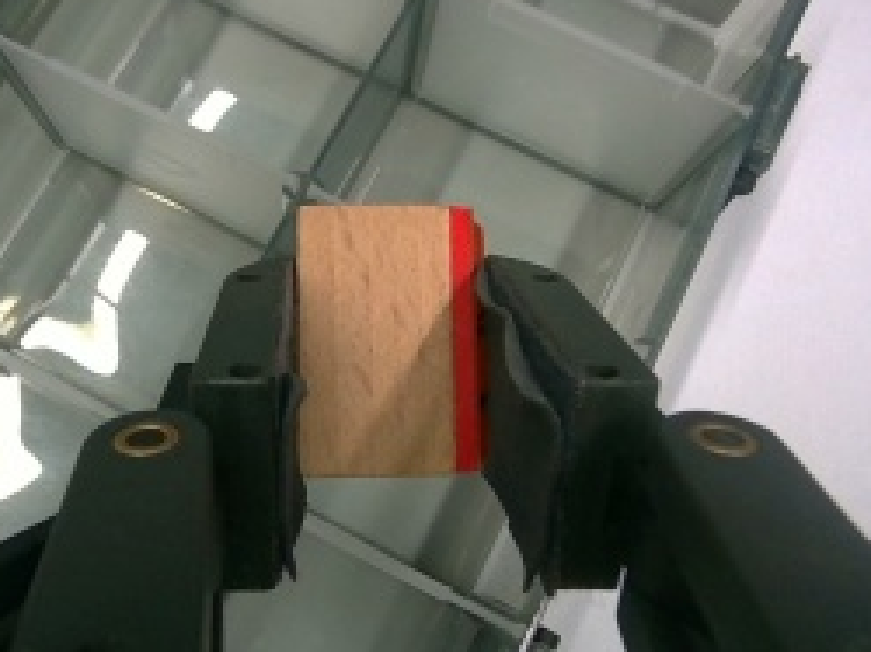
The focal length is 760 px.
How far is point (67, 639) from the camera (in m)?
0.051
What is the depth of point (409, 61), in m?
0.159
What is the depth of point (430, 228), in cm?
9.1
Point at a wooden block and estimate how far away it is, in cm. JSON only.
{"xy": [384, 256], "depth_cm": 9.1}
